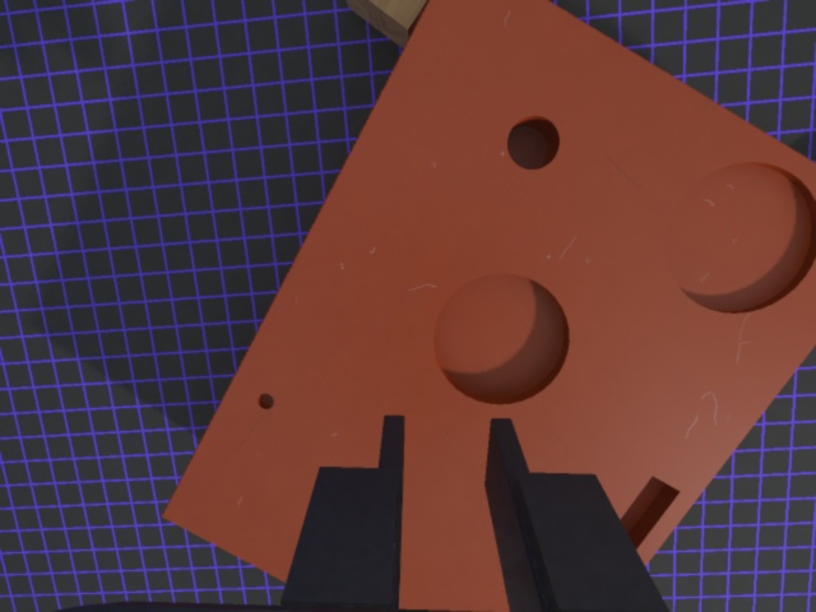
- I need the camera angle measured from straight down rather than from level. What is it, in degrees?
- 10 deg
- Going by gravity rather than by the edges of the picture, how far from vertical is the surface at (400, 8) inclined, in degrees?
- 90 deg
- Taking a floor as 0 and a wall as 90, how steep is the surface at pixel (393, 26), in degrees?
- 89 deg
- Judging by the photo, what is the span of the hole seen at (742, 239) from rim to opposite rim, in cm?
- 5 centimeters
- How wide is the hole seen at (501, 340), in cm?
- 5 centimeters
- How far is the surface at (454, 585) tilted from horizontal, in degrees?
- 0 deg
